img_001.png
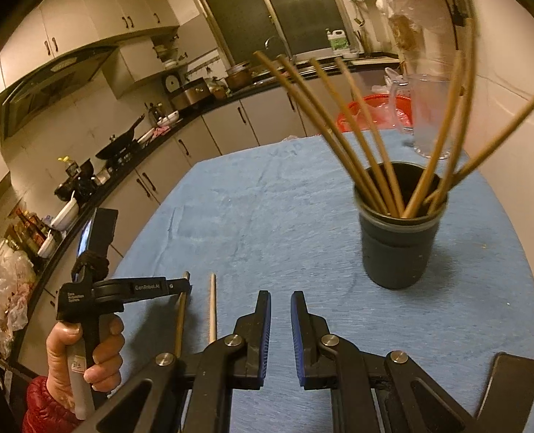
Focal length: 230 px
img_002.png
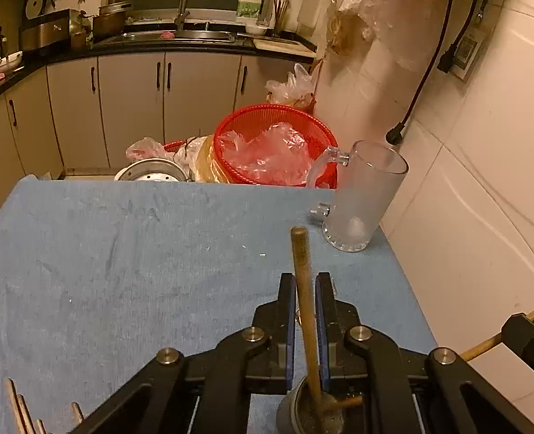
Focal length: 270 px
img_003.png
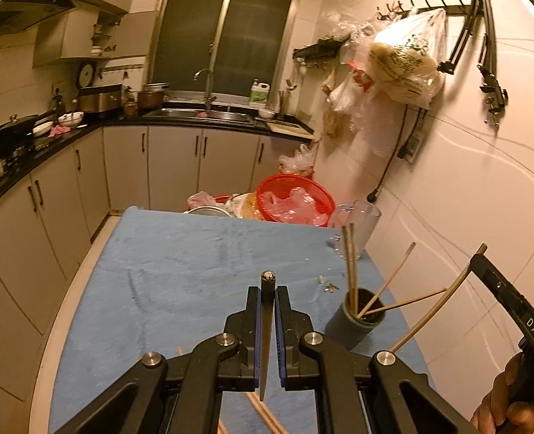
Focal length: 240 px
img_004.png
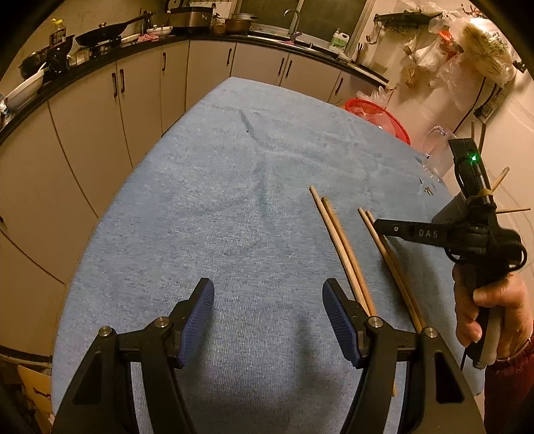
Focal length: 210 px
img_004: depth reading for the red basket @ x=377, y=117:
0.60 m.
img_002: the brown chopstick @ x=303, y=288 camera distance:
0.11 m.
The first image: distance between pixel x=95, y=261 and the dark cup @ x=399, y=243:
0.26 m.
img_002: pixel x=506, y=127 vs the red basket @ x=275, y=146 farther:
The red basket @ x=275, y=146.
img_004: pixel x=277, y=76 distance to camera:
1.12 m.
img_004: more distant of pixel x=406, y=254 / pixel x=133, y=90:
Pixel x=133, y=90.
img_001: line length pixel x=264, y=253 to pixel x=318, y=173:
0.18 m.
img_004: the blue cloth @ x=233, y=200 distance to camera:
0.20 m.
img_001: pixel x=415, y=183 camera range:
0.17 m.
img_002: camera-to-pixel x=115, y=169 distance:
1.45 m.
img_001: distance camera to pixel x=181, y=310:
0.26 m.
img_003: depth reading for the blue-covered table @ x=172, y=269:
0.45 m.
